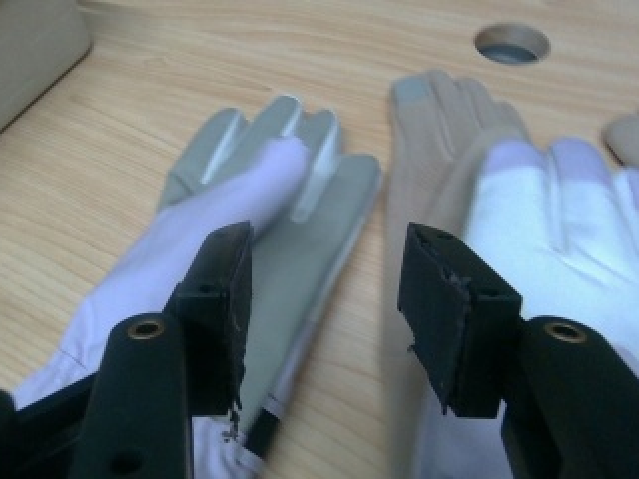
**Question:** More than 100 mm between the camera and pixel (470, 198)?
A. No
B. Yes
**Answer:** B

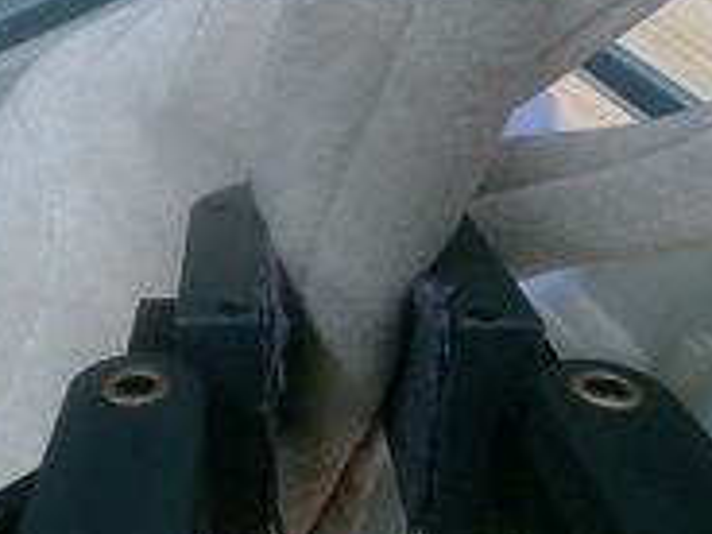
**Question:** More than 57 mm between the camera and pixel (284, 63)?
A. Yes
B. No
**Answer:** A

